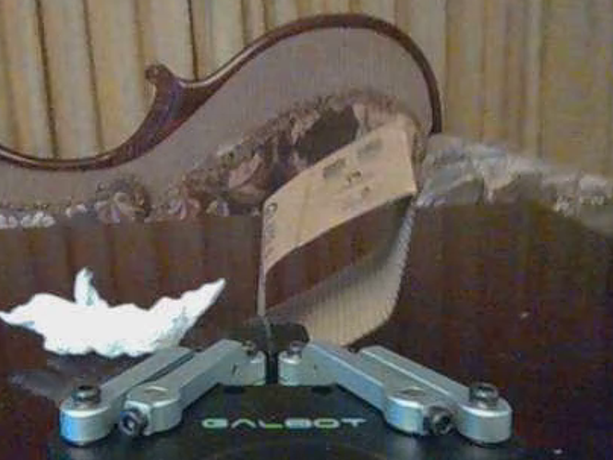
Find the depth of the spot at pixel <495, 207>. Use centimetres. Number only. 59.2
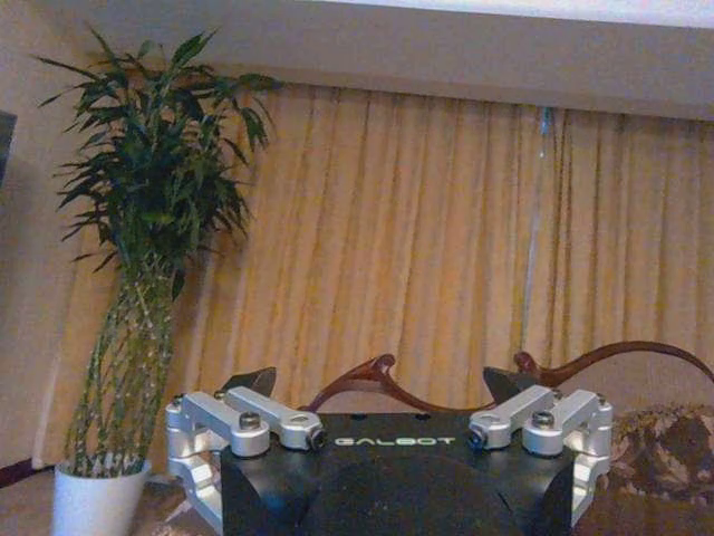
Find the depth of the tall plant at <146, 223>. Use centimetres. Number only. 171.3
